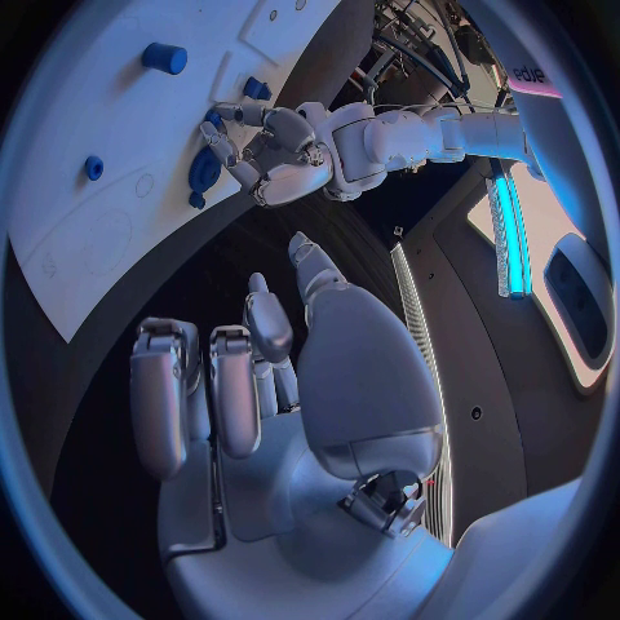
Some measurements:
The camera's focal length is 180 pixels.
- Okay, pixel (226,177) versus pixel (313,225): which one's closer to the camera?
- pixel (226,177)
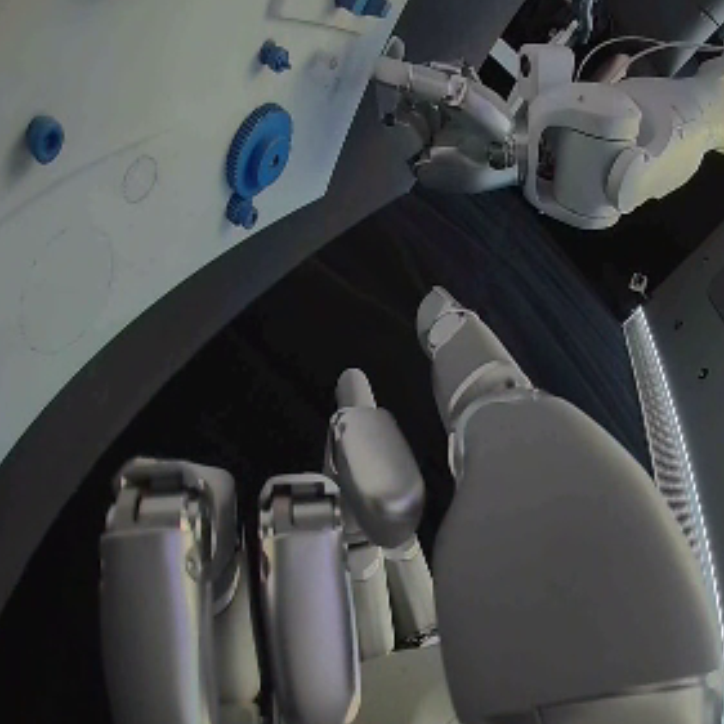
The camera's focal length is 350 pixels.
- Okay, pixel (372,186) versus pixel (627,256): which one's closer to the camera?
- pixel (372,186)
